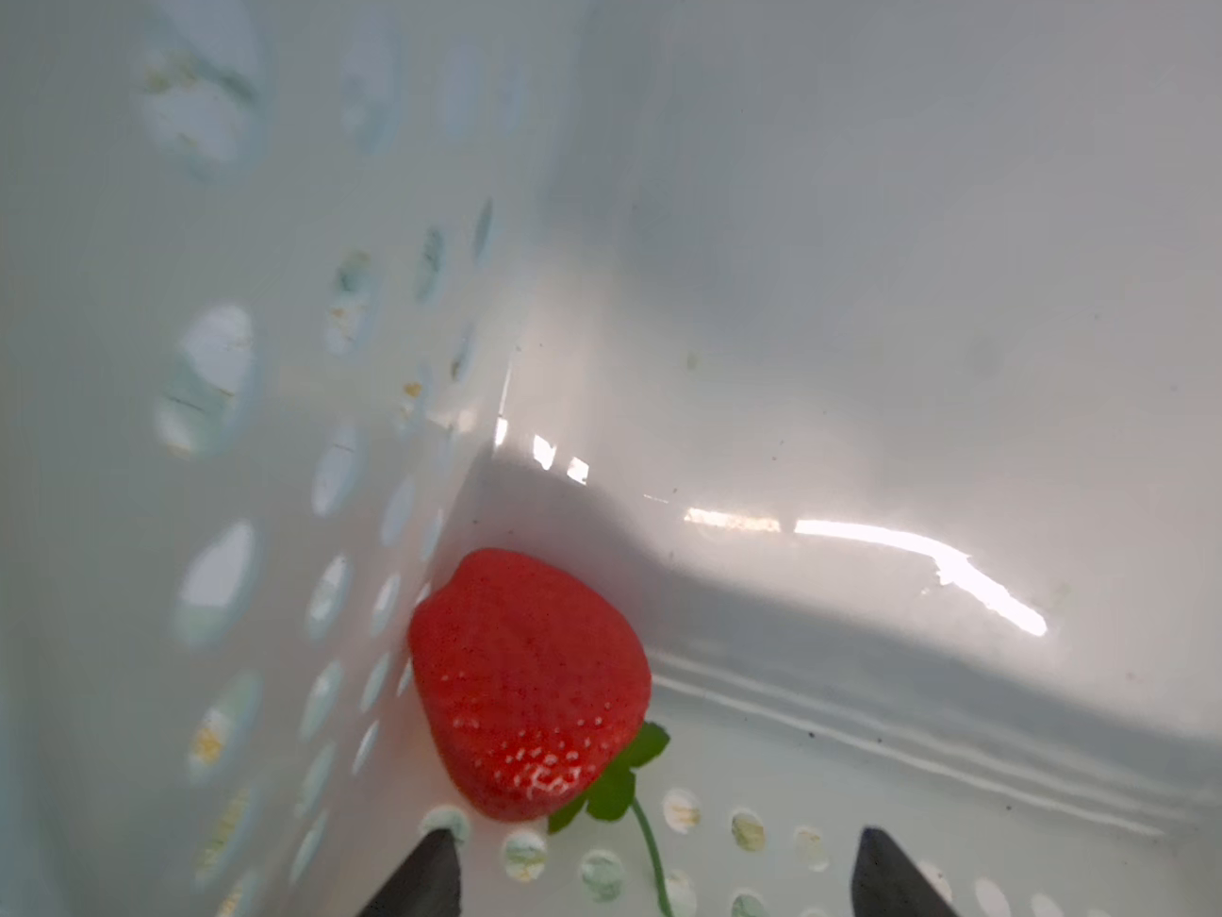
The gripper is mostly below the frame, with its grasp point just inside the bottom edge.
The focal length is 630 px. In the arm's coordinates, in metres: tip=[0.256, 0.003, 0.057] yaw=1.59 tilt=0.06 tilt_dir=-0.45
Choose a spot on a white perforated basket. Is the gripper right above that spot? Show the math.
White perforated basket: at (981, 269)
Spot straight below the gripper: (645, 715)
Error right in the picture ~ 0.051 m
Error up in the picture ~ 0.071 m
Picture right, in the arm's axes = (cos(yaw), sin(yaw)) = (cos(1.59), sin(1.59)) = (-0.019, 1.000)
Picture up, in the arm's axes = (-sin(yaw), cos(yaw)) = (-1.000, -0.019)
Move = error right * picture right + error up * picture up = 0.051 * (-0.019, 1.000) + 0.071 * (-1.000, -0.019) = (-0.072, 0.050) m
New position = tip + move = (0.256, 0.003) + (-0.072, 0.050) = (0.184, 0.053) m
Distance to move = sqrt((-0.072)**2 + 0.050**2) = 0.088 m
Lined up (within 0.02 m)? 0.088 >= 0.02, so no
